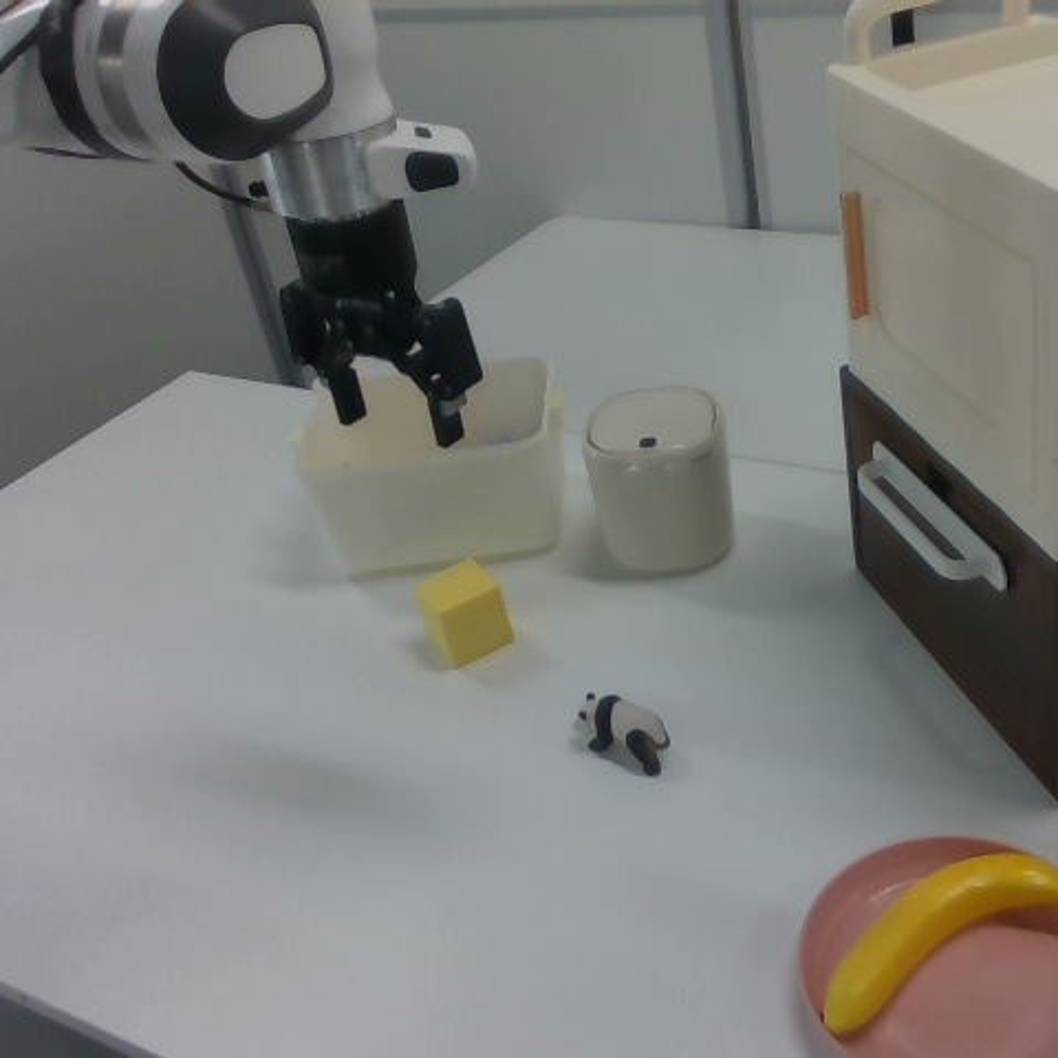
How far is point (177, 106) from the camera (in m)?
0.691
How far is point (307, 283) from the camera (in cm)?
85.7
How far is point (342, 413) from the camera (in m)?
0.950
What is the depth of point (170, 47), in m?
0.681
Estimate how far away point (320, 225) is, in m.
0.851
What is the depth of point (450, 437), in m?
0.908
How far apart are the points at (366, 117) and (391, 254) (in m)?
0.087
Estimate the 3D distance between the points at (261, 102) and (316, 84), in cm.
4.1
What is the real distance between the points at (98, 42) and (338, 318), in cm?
23.1
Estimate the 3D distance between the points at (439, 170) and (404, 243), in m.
0.057
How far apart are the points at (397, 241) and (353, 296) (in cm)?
4.5
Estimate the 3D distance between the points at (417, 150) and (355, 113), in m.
0.042
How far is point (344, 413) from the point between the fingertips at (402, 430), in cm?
4.6
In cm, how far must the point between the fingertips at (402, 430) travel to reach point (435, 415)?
5.5
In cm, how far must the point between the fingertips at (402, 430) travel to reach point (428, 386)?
7.0
